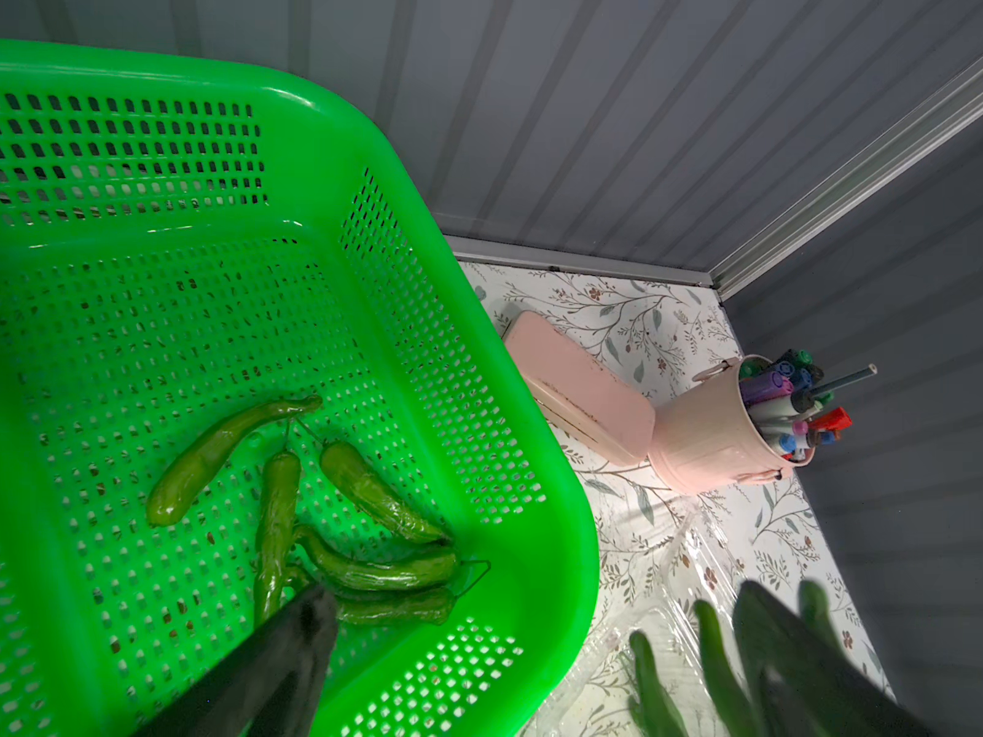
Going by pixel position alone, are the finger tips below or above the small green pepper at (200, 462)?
The finger tips appear below the small green pepper at (200, 462) in the picture.

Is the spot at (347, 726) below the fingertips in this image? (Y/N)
Y.

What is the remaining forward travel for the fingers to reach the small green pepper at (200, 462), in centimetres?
Still 12cm.

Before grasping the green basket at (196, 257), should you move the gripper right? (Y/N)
N

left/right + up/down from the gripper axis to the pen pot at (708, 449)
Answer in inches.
It's 6in right and 5in down.

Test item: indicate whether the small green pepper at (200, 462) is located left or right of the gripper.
left

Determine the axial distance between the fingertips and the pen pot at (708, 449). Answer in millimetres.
228mm in the pointing direction.

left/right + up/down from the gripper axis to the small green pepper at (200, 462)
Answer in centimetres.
It's 18cm left and 6cm down.

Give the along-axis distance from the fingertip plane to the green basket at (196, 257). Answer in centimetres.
Something like 22cm.

